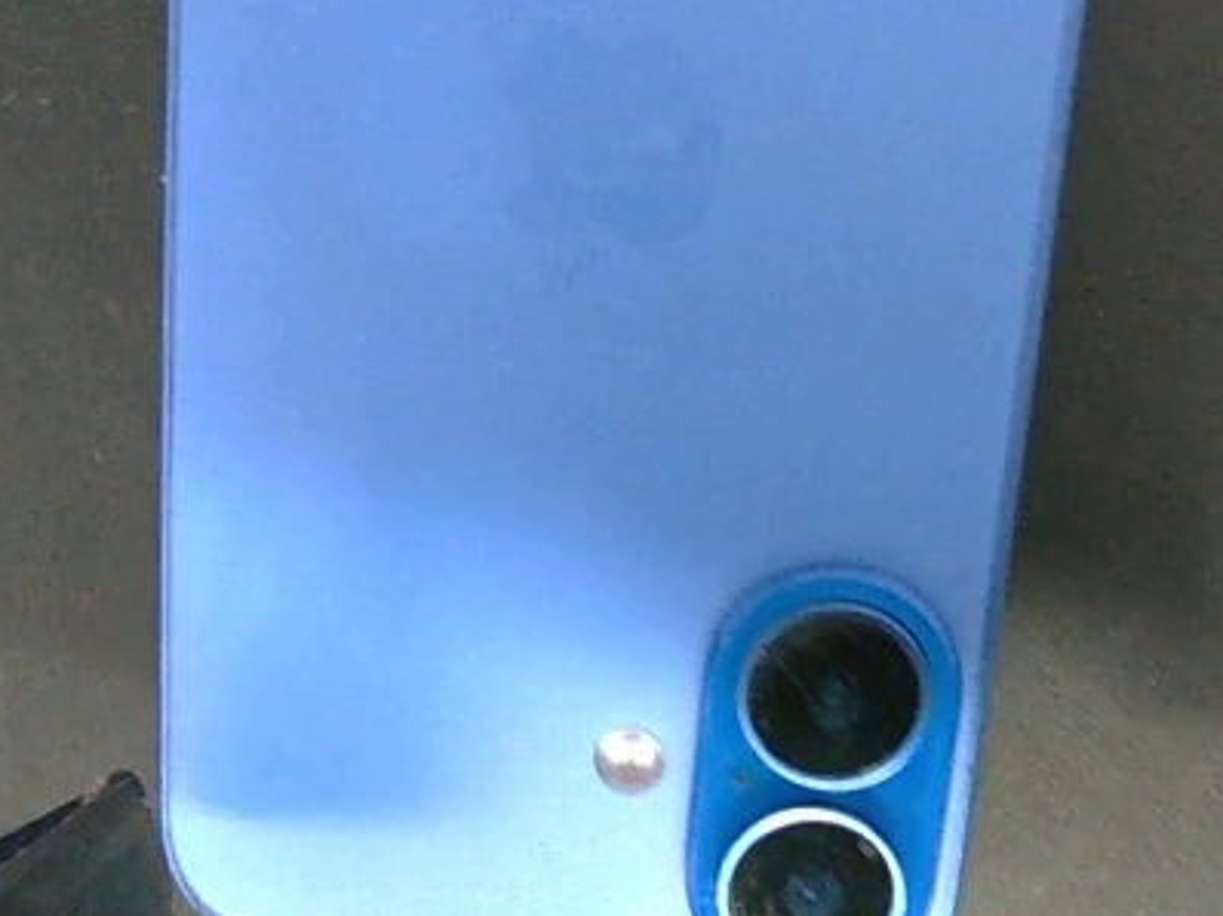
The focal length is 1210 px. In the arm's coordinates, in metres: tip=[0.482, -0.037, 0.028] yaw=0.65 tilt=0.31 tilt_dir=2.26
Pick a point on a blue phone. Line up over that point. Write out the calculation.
Blue phone: at (625, 41)
Where the gripper would land: (721, 844)
Gap right in the image ≈ -0.007 m
Gap up in the image ≈ 0.065 m
Image right, in the arm's axes = (cos(yaw), sin(yaw)) = (cos(0.65), sin(0.65)) = (0.796, 0.605)
Image up, in the arm's axes = (-sin(yaw), cos(yaw)) = (-0.605, 0.796)
Move = gap right × image right + gap up × image up = -0.007 × (0.796, 0.605) + 0.065 × (-0.605, 0.796) = (-0.045, 0.048) m
New position = tip + move = (0.482, -0.037) + (-0.045, 0.048) = (0.437, 0.011) m
Length of the move = √((-0.045)² + 0.048²) = 0.066 m
Lined up already (within 0.02 m)? 0.066 ≥ 0.02, so no
